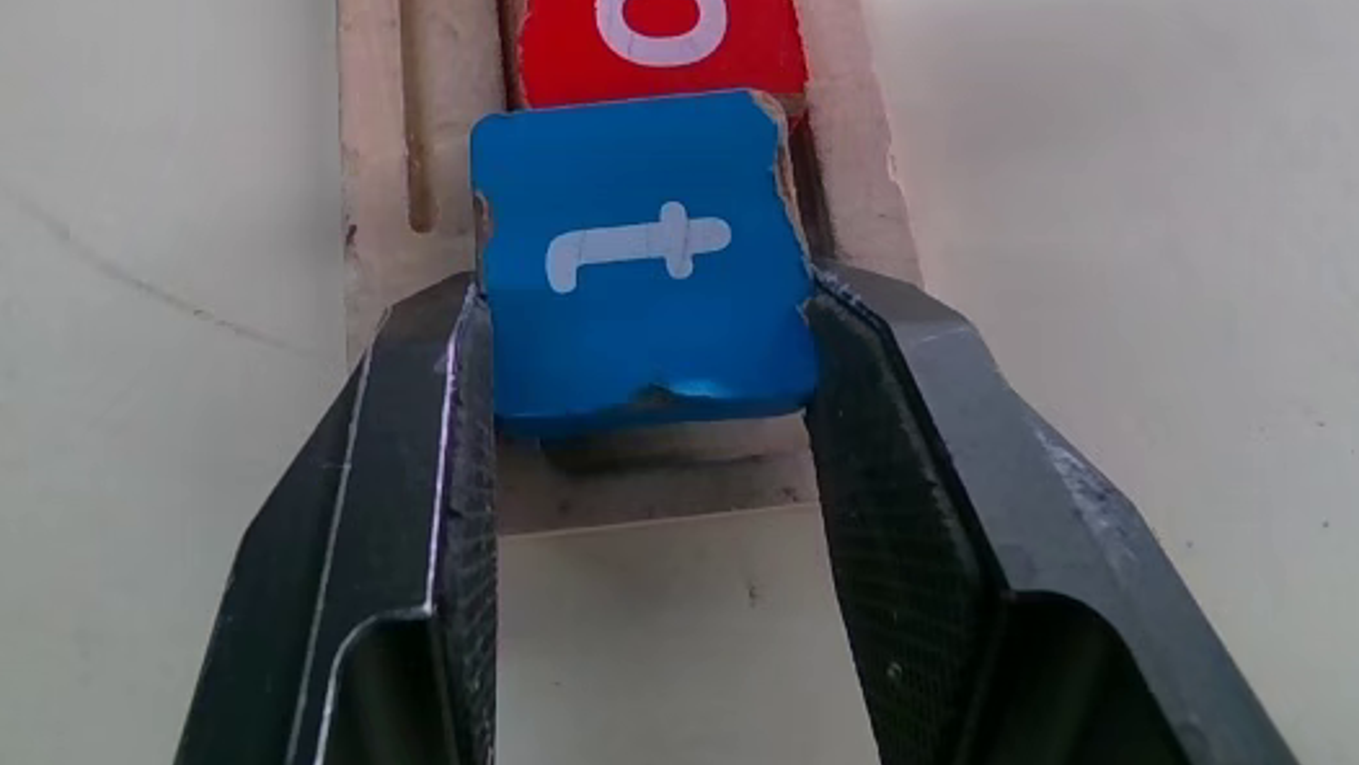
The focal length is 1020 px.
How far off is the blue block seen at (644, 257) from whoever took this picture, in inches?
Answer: 3.7 in
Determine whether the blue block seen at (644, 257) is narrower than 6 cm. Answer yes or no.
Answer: yes
